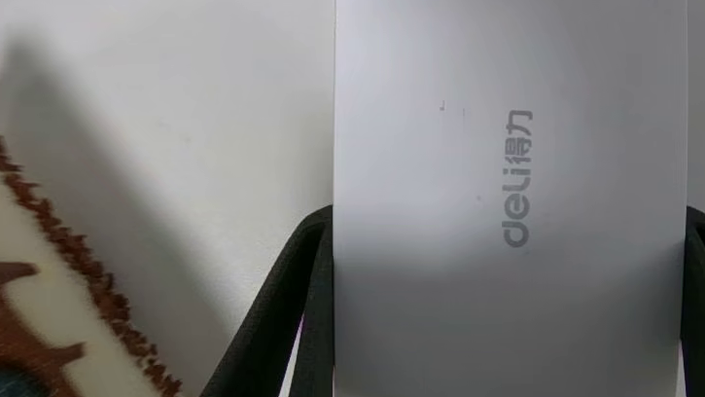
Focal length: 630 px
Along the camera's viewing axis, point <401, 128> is 11.1 centimeters out.
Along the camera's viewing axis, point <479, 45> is 10.9 centimeters out.
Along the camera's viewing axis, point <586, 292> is 10.7 centimeters out.
